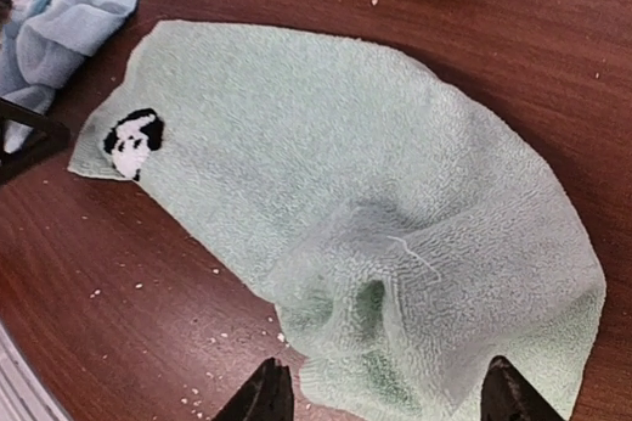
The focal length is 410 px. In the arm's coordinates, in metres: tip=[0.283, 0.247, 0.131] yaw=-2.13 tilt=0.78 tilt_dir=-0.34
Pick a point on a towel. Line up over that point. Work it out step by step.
Towel: pixel (416, 246)
Spot straight below the gripper: (412, 355)
Gap right in the image ~ 0.002 m
Gap up in the image ~ 0.040 m
Image right, in the arm's axes = (cos(yaw), sin(yaw)) = (cos(-2.13), sin(-2.13)) = (-0.531, -0.848)
Image up, in the arm's axes = (-sin(yaw), cos(yaw)) = (0.848, -0.531)
Move = gap right * image right + gap up * image up = 0.002 * (-0.531, -0.848) + 0.040 * (0.848, -0.531) = (0.033, -0.023) m
Target = tip + move = (0.283, 0.247) + (0.033, -0.023) = (0.316, 0.224) m
Length of the move = sqrt(0.033**2 + (-0.023)**2) = 0.040 m
Lined up before the move (within 0.02 m)? 0.040 >= 0.02, so no
